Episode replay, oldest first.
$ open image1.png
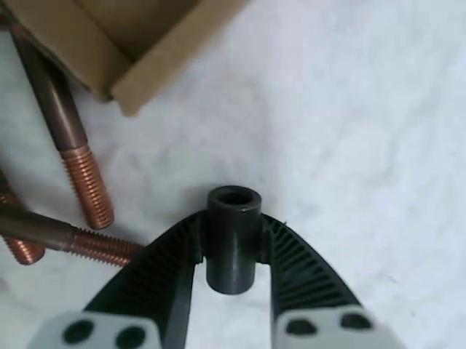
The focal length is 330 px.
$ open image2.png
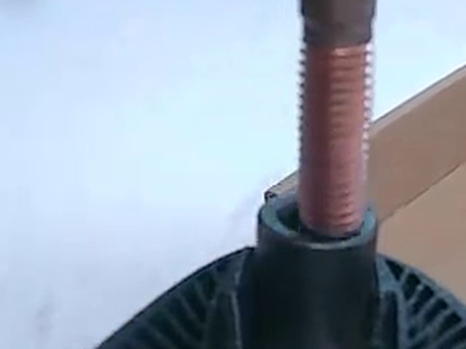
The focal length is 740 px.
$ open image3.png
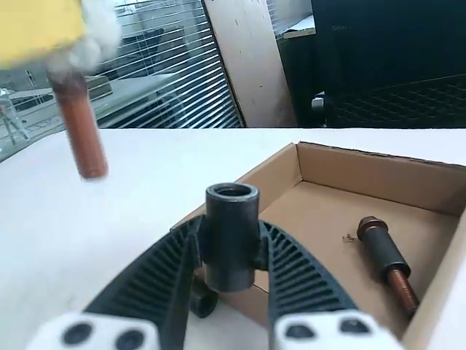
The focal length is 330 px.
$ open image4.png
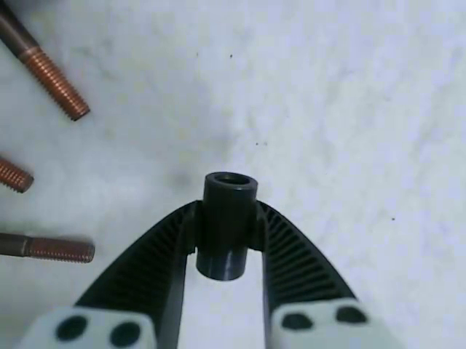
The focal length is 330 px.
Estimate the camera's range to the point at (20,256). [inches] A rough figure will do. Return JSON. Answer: {"answer_in": 6}
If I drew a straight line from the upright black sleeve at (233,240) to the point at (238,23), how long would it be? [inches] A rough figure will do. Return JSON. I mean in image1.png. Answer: {"answer_in": 3}
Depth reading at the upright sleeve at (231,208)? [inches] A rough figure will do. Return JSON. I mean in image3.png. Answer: {"answer_in": 4}
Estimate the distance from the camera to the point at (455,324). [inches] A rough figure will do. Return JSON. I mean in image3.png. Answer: {"answer_in": 7}
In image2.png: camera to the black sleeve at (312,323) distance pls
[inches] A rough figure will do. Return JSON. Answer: {"answer_in": 4}
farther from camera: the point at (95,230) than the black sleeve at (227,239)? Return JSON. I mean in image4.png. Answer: {"answer": true}
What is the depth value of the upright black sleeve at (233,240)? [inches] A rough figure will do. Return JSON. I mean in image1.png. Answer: {"answer_in": 4}
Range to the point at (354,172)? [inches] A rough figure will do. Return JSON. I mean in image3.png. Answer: {"answer_in": 11}
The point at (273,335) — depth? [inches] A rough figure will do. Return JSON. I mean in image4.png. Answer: {"answer_in": 3}
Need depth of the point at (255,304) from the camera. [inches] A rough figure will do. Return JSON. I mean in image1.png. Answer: {"answer_in": 5}
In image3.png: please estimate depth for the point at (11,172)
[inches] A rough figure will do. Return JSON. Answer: {"answer_in": 20}
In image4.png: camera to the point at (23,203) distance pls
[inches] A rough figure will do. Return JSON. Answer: {"answer_in": 6}
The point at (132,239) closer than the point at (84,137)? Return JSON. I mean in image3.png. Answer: {"answer": false}
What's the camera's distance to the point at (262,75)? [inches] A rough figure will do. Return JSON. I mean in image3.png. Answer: {"answer_in": 48}
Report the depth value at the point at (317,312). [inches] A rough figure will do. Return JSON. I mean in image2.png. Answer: {"answer_in": 4}
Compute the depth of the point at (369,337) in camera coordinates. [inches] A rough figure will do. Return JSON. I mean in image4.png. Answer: {"answer_in": 3}
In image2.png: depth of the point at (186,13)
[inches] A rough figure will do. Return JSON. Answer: {"answer_in": 20}
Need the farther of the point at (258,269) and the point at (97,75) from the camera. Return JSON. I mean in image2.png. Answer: {"answer": "point at (97,75)"}
